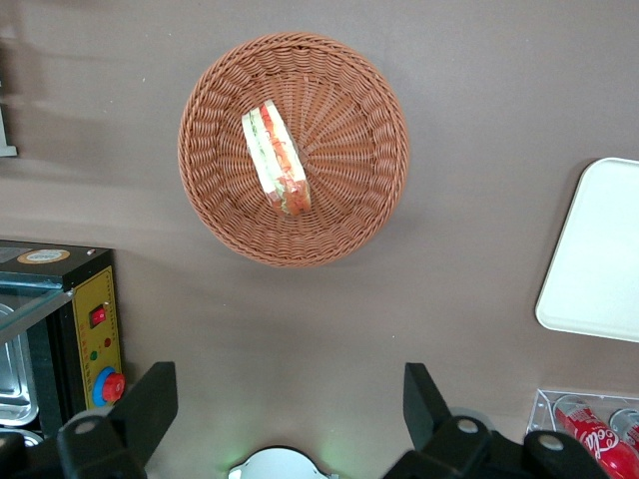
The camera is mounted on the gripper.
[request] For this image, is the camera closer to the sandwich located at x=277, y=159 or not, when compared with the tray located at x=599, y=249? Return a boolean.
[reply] True
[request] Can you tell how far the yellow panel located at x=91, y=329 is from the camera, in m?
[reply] 0.544 m
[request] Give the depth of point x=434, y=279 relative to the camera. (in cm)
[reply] 59.2 cm
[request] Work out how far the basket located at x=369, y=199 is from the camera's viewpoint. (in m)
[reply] 0.536 m
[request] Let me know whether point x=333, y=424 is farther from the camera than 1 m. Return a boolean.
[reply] False
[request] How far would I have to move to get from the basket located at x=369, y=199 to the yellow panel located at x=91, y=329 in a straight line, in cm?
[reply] 43.3 cm
